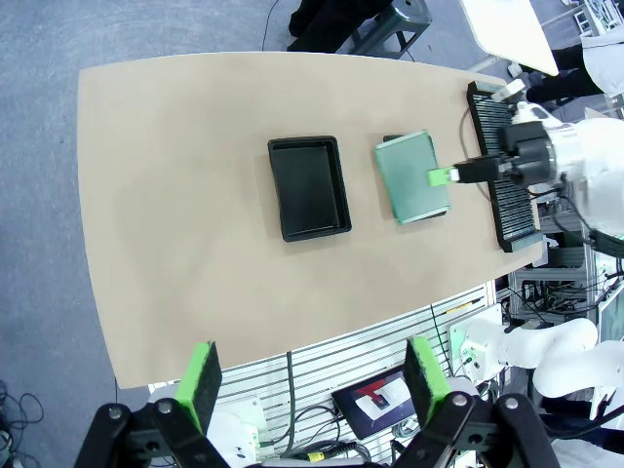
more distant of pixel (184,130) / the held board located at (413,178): The held board located at (413,178)
